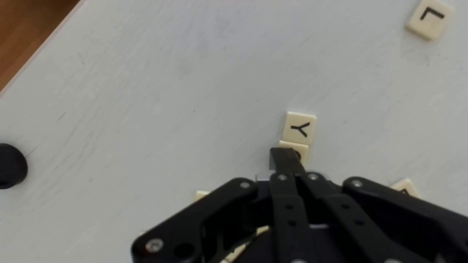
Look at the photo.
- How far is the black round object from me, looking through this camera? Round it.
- It's roughly 0.18 meters from the lens.
